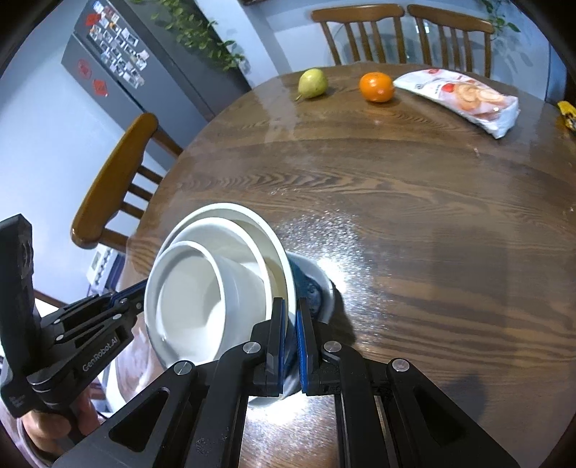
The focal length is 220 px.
the spot at (221, 178) depth estimate ... 34.6 cm
the spot at (286, 98) depth value ... 40.3 cm
the spot at (441, 110) behind the spot at (337, 374) (depth) ... 17.4 cm
the spot at (337, 374) distance from the spot at (444, 386) ... 14.6 cm
the spot at (393, 285) distance from lens ... 18.2 cm
lens-to-spot at (392, 344) distance ... 16.0 cm
lens-to-spot at (444, 386) distance ... 12.3 cm
Euclidean distance the spot at (441, 110) to the spot at (286, 98) ... 31.4 cm
